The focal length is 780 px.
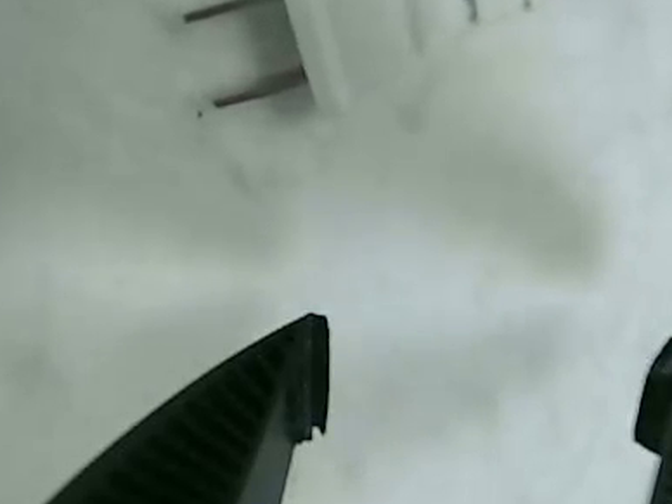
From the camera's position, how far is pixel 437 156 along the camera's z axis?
0.431 feet

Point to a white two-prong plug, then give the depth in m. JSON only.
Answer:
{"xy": [345, 14], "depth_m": 0.114}

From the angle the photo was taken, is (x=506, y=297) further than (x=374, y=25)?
Yes

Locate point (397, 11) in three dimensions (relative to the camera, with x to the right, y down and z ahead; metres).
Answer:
(0.009, -0.036, 0.116)

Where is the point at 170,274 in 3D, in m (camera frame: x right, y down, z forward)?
(-0.030, 0.004, 0.144)

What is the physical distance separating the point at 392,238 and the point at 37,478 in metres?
0.092

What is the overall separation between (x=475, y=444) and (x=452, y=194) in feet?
0.176

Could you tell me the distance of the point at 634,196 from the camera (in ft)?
0.434

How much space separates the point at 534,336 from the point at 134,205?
0.250 feet

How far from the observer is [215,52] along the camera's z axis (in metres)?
0.126

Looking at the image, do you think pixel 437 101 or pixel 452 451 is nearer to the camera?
pixel 437 101

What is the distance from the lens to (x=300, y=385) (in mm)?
118

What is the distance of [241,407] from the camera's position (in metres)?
0.106

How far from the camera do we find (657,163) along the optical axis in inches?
5.10

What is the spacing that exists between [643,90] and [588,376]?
0.180ft

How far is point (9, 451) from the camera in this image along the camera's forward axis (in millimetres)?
164

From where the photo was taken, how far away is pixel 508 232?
0.137 m

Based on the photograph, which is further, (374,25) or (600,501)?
(600,501)
